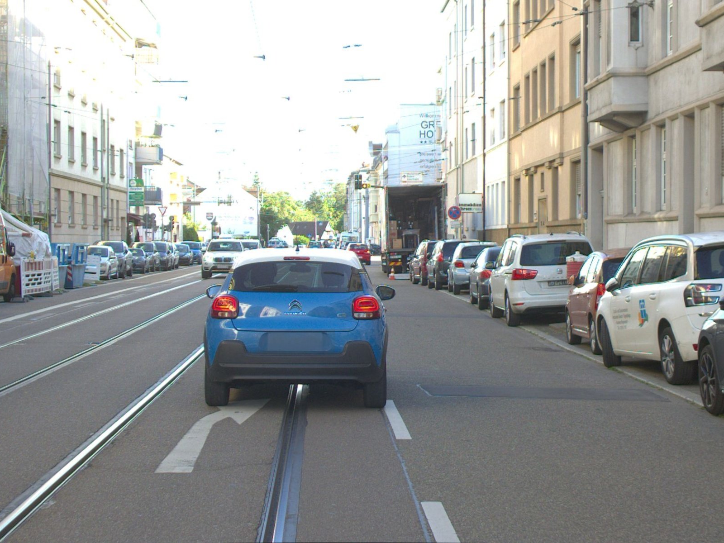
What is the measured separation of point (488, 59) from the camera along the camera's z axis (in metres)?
74.9

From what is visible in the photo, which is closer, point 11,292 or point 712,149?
point 712,149

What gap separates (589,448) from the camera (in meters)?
12.1

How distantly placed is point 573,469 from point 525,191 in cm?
5063

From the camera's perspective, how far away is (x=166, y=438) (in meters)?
12.2

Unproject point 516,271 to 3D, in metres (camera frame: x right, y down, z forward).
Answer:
(3.02, 0.00, 30.43)

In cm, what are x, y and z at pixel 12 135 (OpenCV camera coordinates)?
(-1280, -496, 5659)

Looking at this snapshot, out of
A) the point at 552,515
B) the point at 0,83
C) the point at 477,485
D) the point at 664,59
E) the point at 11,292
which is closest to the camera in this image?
the point at 552,515

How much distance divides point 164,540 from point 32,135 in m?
47.6

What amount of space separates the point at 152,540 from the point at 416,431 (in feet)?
16.6

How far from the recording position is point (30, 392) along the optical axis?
1586cm

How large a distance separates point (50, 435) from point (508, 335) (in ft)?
50.4

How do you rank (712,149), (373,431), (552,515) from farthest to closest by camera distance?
(712,149), (373,431), (552,515)

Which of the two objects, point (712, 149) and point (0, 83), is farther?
point (0, 83)

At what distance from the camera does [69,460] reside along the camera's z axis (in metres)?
10.9

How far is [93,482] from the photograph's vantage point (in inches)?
396

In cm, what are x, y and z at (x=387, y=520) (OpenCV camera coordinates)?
(14, 139, 870)

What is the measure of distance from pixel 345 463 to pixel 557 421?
11.4ft

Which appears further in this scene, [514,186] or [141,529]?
[514,186]

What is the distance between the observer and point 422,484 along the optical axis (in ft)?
33.2

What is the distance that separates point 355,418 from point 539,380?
16.3 feet

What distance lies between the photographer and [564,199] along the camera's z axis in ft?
167

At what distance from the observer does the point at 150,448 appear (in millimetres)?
11659
